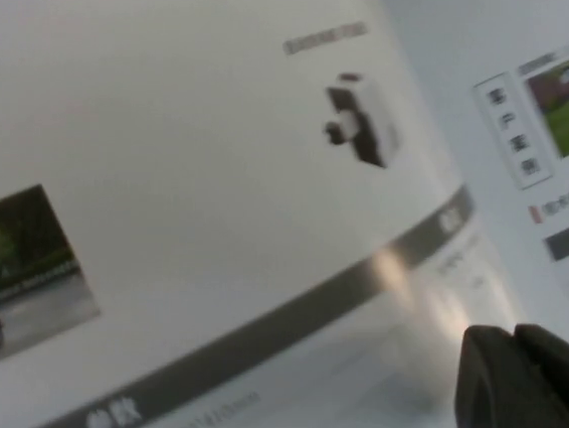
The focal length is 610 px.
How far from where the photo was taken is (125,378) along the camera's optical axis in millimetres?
119

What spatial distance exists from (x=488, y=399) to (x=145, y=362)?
6.4cm

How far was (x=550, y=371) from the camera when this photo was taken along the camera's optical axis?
9.7cm

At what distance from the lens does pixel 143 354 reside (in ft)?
0.39

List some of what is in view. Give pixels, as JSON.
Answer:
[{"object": "grey bar", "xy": [256, 336]}]

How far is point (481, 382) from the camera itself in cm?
10.0

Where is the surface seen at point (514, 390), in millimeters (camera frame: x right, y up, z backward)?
(33, -25, -88)

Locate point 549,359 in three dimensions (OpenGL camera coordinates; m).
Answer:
(0.042, -0.023, -0.099)

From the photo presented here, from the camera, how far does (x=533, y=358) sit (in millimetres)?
100

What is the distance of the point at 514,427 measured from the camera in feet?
0.26

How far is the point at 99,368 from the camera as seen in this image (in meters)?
0.12

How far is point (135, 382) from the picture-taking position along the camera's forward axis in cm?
11.9
